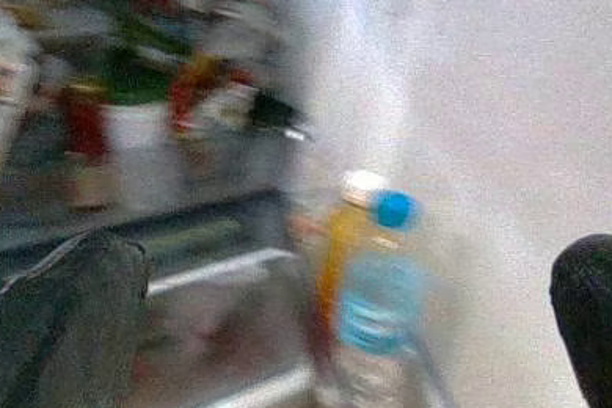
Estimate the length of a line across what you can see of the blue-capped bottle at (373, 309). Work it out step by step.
Physical size ≈ 6.1 cm
Edge pixels: (339, 305), (418, 316)
Apparent size = √((418 - 339)² + (316 - 305)²) = 80 px
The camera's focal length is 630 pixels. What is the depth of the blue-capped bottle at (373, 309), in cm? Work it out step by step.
Distance from the camera = focal length × physical size / apparent size = 630 × 6.1 / 80 = 48.0 cm
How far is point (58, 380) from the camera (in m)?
0.069
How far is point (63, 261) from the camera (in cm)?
8.3
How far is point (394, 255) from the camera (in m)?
0.456
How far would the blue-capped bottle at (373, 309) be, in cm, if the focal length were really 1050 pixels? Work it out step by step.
Distance from the camera = focal length × physical size / apparent size = 1050 × 6.1 / 80 = 80.1 cm
